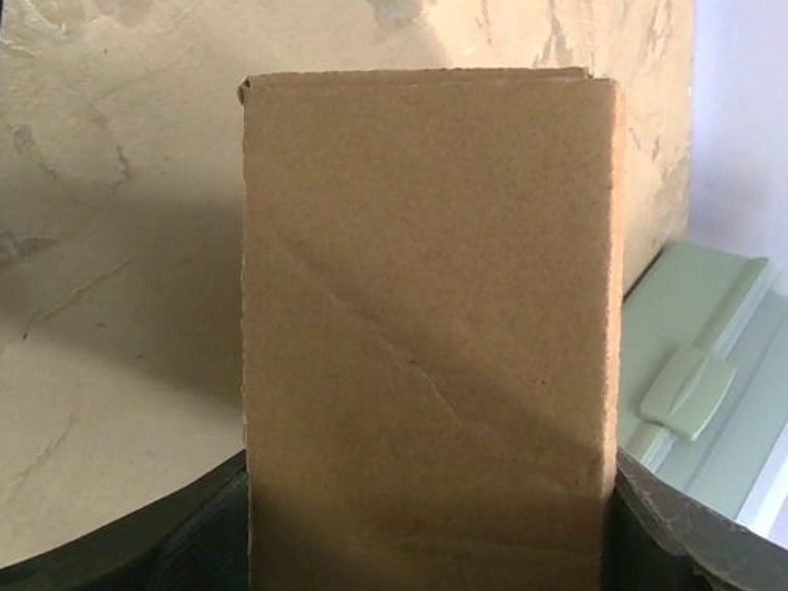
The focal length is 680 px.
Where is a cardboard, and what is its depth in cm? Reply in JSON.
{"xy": [434, 234], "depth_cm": 9.7}
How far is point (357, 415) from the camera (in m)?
0.101
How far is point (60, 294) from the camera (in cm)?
21.2
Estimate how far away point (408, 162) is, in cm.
9.6
